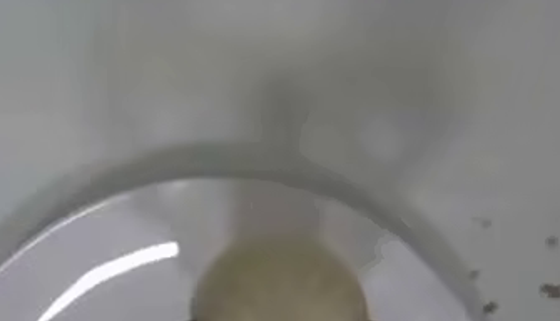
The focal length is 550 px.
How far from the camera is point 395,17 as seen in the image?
0.33 meters

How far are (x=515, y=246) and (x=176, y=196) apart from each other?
20.4cm

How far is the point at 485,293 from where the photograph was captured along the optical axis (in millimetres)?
324

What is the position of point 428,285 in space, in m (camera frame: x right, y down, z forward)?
(0.081, 0.068, 0.298)

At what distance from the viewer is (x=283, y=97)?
316mm

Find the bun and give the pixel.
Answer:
(280,311)

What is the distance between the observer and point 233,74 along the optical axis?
0.31 metres

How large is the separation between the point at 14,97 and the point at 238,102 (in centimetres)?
12.2

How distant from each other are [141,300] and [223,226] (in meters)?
0.06

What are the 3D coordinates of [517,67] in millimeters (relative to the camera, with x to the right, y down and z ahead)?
(142, -55, 340)

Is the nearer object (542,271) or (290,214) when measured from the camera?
(290,214)

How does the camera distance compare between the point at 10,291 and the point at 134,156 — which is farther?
the point at 134,156

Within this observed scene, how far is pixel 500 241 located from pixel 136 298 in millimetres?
214

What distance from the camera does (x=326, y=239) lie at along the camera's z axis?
0.29m

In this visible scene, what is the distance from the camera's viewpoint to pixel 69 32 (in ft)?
0.99

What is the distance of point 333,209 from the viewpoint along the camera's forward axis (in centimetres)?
29.2

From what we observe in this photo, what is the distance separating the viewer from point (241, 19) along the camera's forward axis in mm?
318

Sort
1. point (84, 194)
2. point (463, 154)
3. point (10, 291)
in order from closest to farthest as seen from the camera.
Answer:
point (10, 291), point (84, 194), point (463, 154)
